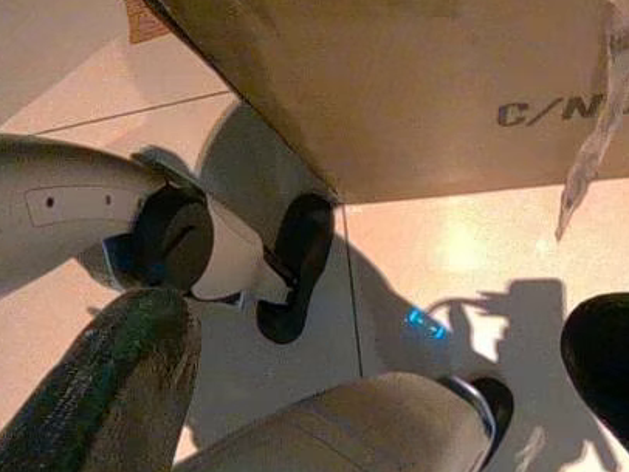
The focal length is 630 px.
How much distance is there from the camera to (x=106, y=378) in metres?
0.070

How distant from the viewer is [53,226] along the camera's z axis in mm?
325

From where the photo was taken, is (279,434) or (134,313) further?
(279,434)

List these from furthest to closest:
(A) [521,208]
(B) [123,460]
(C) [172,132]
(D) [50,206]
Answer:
1. (C) [172,132]
2. (A) [521,208]
3. (D) [50,206]
4. (B) [123,460]

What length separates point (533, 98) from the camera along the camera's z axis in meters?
0.458

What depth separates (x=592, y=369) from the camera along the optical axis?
0.094 meters

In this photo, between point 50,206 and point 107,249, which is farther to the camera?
point 107,249

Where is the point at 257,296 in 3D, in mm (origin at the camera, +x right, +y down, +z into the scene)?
(-59, 63, 639)

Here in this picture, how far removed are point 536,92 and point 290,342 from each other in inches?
16.58

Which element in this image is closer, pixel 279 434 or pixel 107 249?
pixel 279 434

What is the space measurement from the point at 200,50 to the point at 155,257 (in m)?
0.132

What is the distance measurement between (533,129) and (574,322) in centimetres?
45.3

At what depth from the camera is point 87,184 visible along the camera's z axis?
35.4cm

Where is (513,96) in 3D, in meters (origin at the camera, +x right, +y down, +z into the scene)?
(0.145, -0.101, 0.455)

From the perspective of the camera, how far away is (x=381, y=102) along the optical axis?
1.521 ft

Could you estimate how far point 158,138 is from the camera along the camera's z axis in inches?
33.50

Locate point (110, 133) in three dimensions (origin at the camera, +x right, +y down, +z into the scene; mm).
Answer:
(-279, -138, 876)

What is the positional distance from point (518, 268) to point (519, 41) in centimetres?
36.1

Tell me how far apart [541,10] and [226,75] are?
0.194 metres

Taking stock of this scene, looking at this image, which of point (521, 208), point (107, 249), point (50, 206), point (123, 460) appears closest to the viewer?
point (123, 460)

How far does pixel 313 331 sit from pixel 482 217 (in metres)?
0.240

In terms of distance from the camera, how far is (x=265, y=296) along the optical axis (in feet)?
2.151

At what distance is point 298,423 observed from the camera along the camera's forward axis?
204 mm
